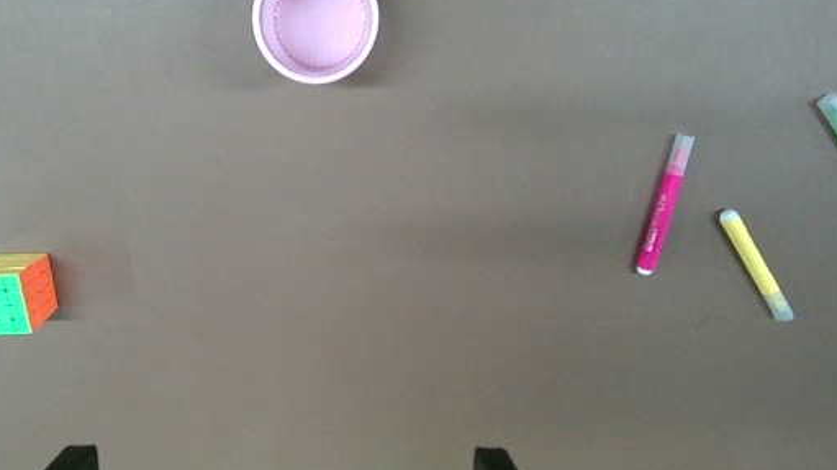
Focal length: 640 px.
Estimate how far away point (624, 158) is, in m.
0.57
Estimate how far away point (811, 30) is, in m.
0.53
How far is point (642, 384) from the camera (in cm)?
64.5
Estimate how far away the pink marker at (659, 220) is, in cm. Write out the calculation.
True size ~ 13.0 cm
Opposite edges: (643, 274), (686, 137)
Size in pixels = sqrt((686 - 643)**2 + (274 - 137)**2) = 144 px
Distance = focal length * true size / size in pixels = 640 * 13.0 / 144 = 57.8 cm
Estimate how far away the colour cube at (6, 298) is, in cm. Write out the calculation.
True size ~ 7.5 cm
Opposite edges: (4, 255), (9, 333)
Size in pixels = sqrt((9 - 4)**2 + (333 - 255)**2) = 78 px
Distance = focal length * true size / size in pixels = 640 * 7.5 / 78 = 61.5 cm
